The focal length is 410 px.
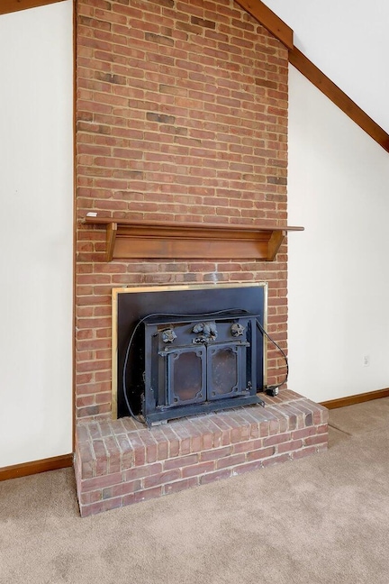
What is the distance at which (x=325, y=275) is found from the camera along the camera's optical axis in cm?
337

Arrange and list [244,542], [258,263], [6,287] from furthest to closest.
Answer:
[258,263], [6,287], [244,542]

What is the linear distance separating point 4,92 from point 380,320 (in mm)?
3412

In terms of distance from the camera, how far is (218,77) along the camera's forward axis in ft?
8.95

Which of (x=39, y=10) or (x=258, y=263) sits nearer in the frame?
(x=39, y=10)

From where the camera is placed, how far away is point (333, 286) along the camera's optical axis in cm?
341

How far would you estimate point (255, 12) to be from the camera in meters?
2.77

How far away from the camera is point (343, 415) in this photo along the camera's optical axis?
3.32 meters

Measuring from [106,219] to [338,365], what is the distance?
2.33 m

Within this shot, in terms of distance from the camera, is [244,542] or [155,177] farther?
[155,177]

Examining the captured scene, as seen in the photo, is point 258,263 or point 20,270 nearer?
point 20,270

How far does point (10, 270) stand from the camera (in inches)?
92.9

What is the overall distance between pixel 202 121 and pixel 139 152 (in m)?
0.53

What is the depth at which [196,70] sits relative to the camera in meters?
2.65

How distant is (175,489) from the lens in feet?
7.67

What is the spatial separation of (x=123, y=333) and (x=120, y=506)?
2.95ft

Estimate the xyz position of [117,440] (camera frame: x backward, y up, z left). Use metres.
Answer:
(-2.30, -0.78, 0.41)

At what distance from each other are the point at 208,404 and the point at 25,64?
230 cm

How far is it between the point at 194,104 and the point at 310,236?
1.39 m

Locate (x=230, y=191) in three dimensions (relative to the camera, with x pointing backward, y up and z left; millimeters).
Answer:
(-2831, 723, -255)

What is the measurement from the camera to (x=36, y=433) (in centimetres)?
251

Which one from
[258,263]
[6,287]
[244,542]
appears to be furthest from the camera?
[258,263]

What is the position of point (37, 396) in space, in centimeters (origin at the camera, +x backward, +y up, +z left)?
(-250, -59, 91)
